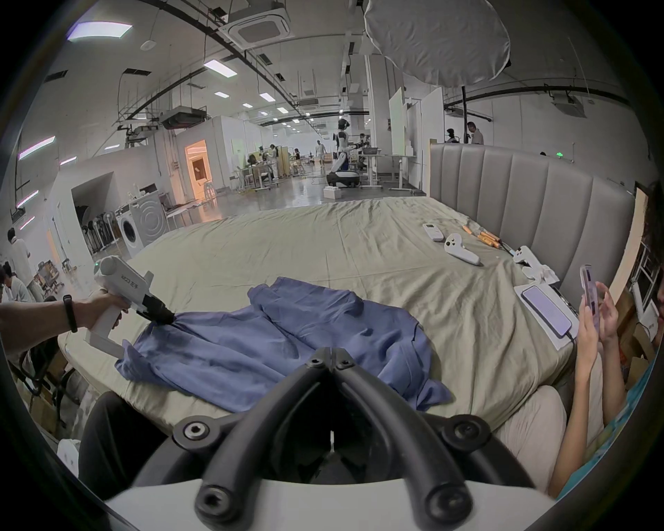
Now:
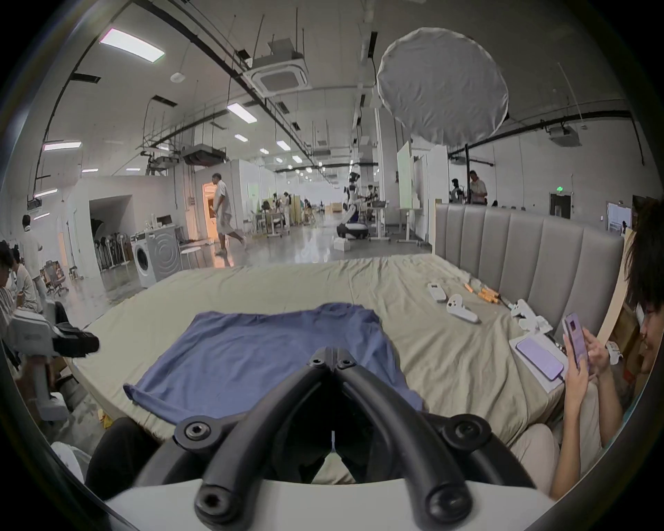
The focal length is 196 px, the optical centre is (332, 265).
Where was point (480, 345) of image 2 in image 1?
[484, 289]
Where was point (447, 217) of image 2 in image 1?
[442, 158]
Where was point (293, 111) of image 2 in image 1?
[276, 62]
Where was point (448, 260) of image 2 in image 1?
[444, 202]
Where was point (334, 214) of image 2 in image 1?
[325, 165]
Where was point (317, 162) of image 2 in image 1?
[304, 112]
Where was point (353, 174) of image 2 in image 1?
[342, 121]
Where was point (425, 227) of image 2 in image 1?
[419, 175]
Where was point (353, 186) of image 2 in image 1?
[342, 133]
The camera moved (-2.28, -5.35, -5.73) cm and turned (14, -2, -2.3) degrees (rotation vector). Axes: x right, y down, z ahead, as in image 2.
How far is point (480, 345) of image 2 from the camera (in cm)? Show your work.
In image 1: (484, 289)
Lens distortion: too large to triangulate
Depth by eye ≈ 40.1 cm
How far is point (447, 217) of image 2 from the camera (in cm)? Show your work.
In image 1: (442, 158)
Lens distortion: too large to triangulate
Depth by eye ≈ 99.3 cm
